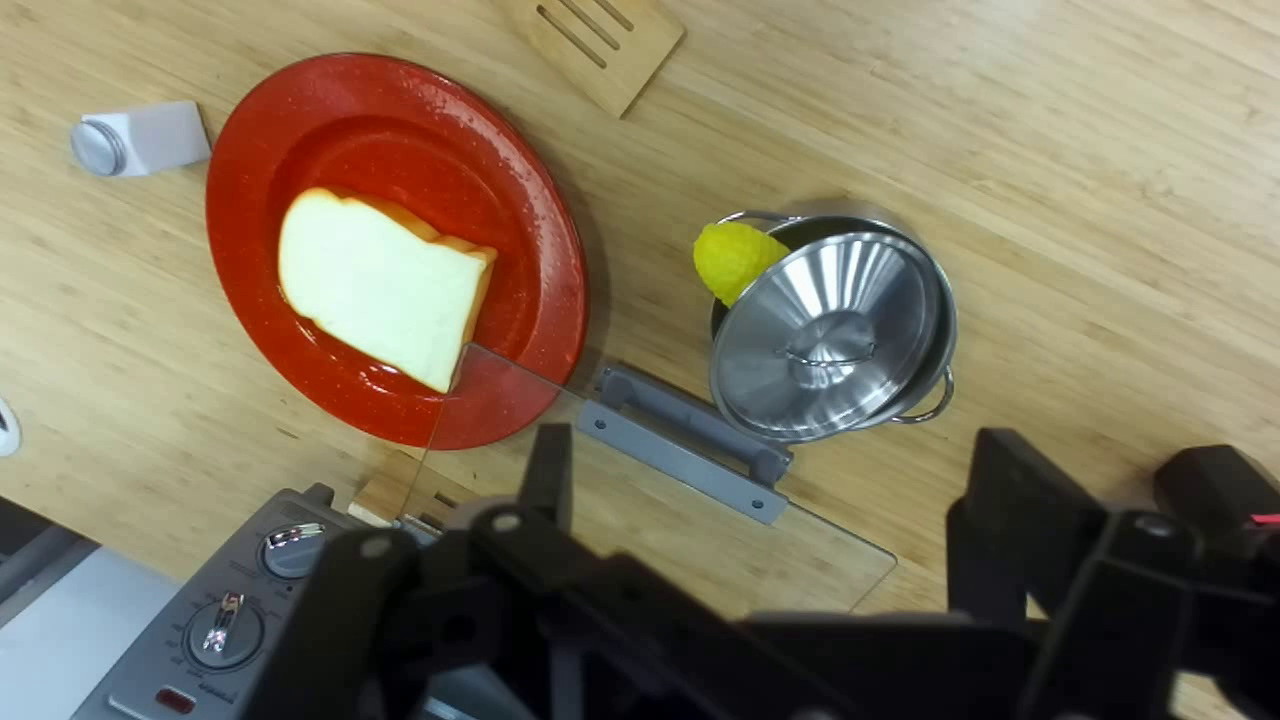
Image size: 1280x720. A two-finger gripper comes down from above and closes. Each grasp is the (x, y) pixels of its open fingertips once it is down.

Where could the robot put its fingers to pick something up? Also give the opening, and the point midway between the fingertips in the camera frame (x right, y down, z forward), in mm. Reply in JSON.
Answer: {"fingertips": [[121, 77], [152, 190]], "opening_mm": 67, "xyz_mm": [-304, -138, 445]}

